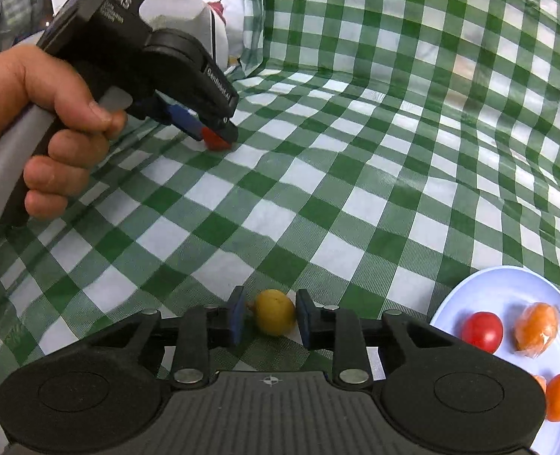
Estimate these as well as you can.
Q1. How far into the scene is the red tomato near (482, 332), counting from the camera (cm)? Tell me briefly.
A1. About 13.1 cm.

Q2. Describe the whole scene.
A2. A black gripper at the bottom has its fingers around a small yellow fruit on a checked cloth. A pale plate with red and orange fruit sits at the right. At the upper left, a hand holds another black device near a small red object.

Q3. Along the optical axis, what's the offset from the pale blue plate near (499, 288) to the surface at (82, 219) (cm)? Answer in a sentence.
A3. The surface at (82, 219) is 4.8 cm farther back.

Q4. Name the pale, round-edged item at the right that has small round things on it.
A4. A plate.

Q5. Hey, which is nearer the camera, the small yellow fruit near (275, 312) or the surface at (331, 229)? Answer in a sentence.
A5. Pretty sure it's the small yellow fruit near (275, 312).

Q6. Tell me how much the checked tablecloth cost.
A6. Can't tell from the photo.

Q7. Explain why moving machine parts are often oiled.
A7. Oil reduces friction and wear between parts that rub together.

